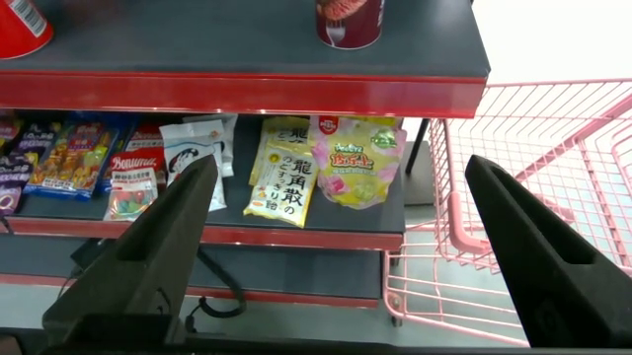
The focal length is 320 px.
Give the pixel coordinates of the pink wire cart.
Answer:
(553, 197)

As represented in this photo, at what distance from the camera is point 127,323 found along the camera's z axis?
0.201ft

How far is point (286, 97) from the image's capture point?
0.314 m

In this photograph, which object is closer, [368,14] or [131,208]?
[368,14]

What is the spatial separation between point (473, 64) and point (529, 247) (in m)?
0.254

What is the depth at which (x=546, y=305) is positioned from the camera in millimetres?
78

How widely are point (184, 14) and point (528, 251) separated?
40.0cm

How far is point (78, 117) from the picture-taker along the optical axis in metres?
0.808

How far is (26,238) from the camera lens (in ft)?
3.653

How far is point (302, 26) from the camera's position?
0.332 m

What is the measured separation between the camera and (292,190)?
69.8 centimetres

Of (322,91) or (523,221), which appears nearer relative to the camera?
(523,221)

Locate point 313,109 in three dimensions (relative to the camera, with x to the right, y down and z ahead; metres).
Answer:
(0.000, -0.067, 0.320)

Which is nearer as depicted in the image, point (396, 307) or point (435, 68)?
point (435, 68)

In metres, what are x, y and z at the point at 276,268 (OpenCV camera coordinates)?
(-0.122, 0.296, 1.042)

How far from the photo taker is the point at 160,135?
769 millimetres

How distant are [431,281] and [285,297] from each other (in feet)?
1.529

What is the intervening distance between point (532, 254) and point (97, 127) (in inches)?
36.66
